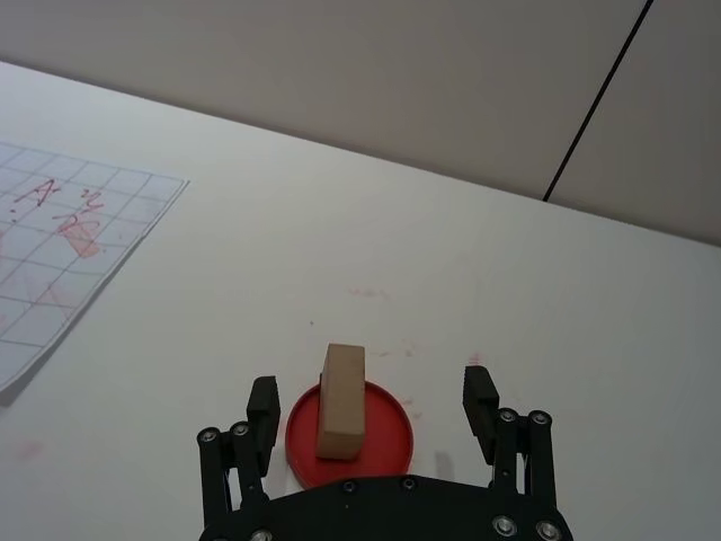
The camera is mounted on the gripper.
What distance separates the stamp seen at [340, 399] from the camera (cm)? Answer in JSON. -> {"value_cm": 21.1}
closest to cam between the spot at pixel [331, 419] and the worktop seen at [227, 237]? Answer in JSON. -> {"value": "spot at pixel [331, 419]"}
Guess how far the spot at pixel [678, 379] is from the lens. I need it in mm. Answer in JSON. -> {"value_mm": 309}
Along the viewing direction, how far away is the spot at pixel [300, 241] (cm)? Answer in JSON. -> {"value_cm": 32.7}
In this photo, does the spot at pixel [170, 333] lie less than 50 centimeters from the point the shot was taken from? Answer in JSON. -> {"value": true}
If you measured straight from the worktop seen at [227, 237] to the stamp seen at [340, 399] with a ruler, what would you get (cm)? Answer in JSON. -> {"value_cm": 16.2}
